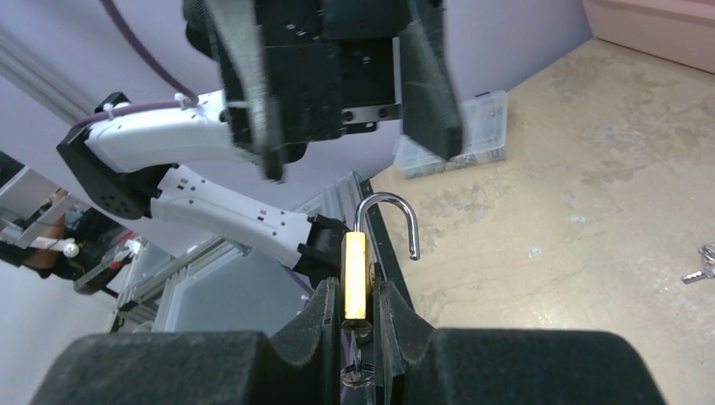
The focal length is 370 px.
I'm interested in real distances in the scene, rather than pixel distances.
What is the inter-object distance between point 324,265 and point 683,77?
57.2 cm

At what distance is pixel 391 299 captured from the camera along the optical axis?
0.342ft

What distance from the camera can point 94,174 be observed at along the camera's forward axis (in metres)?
0.394

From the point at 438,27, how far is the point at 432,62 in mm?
26

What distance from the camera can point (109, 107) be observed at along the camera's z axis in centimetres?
38.8

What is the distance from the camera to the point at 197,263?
3.135 feet

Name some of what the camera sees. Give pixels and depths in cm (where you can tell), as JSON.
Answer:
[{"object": "small ring", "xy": [357, 373]}, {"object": "small brass padlock", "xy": [354, 273], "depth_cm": 12.3}]

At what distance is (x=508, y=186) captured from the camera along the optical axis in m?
0.565

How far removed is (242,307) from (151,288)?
0.534 metres

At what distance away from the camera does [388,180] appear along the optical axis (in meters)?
0.738

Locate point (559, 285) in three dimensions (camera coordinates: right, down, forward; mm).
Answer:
(233, 93, 435)

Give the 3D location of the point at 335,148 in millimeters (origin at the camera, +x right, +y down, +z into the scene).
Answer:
(-59, -123, 771)

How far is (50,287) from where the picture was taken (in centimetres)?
198.7

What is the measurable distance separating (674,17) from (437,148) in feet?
1.800

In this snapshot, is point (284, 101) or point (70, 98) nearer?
point (284, 101)

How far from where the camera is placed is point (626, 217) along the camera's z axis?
44.0cm

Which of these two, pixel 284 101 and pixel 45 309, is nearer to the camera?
pixel 284 101

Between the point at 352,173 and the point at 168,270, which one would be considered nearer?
the point at 352,173
